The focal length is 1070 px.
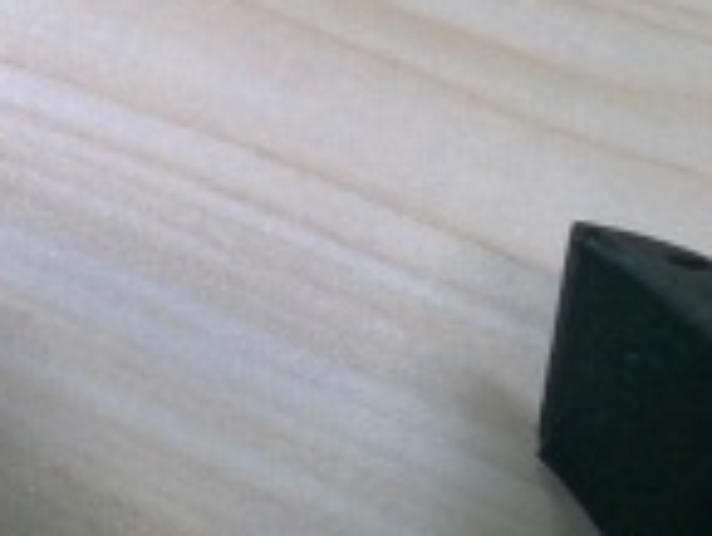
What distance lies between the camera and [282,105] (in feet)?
0.42

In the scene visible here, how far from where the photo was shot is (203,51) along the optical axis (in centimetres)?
12.9

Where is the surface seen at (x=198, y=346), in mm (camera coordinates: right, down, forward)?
(-16, 8, 111)

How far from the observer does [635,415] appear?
8.4 centimetres

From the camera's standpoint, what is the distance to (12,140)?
0.12m

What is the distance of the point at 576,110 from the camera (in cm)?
13.5

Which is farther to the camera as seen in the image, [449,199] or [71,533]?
[449,199]

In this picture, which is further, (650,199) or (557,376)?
(650,199)

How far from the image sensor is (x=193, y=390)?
109 millimetres

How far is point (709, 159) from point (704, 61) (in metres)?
0.01

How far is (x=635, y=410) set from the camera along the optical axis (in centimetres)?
8.4

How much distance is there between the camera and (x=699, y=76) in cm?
14.1

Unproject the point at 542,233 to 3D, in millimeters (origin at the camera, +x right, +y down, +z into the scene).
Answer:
(20, -4, 126)

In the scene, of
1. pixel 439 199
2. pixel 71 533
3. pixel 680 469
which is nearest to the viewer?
pixel 680 469

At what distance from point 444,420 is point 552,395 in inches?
0.42

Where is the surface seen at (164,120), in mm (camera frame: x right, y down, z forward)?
(-22, -17, 123)

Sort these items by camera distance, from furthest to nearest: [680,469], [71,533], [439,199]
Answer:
[439,199] > [71,533] > [680,469]

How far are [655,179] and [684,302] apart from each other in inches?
2.21

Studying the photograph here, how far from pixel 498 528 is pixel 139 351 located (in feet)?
0.13

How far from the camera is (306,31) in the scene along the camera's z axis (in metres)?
0.13

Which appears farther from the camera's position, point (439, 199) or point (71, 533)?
point (439, 199)

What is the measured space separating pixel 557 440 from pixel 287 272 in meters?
0.03
